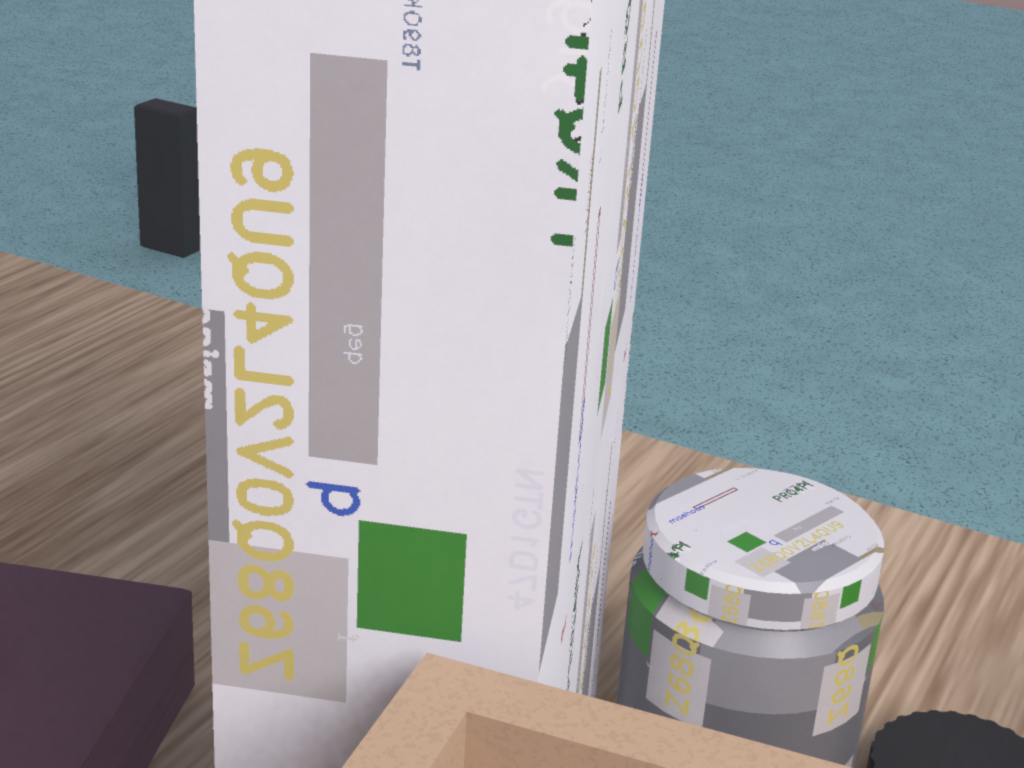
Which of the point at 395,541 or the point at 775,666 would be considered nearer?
the point at 395,541

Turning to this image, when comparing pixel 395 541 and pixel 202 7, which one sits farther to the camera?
pixel 395 541

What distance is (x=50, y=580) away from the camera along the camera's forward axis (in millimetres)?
500

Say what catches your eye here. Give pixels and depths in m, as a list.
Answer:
- jar (756, 611): 0.415 m

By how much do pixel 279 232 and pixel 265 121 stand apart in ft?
0.054

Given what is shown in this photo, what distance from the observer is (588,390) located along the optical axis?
11.68 inches

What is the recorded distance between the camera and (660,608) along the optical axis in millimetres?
432

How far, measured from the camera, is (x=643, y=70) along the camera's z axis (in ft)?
1.149

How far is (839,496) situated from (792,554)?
37 millimetres

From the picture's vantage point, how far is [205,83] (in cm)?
22.5

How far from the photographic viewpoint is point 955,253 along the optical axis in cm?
265.0

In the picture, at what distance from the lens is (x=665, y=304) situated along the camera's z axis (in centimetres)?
238.5

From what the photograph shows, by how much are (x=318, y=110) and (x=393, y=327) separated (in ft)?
0.110

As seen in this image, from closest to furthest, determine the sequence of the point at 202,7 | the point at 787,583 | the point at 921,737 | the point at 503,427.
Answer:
the point at 202,7 < the point at 503,427 < the point at 787,583 < the point at 921,737

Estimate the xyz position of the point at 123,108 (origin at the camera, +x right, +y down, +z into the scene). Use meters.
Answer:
(-0.742, -0.526, 3.099)

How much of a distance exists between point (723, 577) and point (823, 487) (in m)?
0.059

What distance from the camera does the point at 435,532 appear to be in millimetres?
250

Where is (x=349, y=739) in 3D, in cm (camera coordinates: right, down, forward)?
(-2.7, 5.9, 27.0)
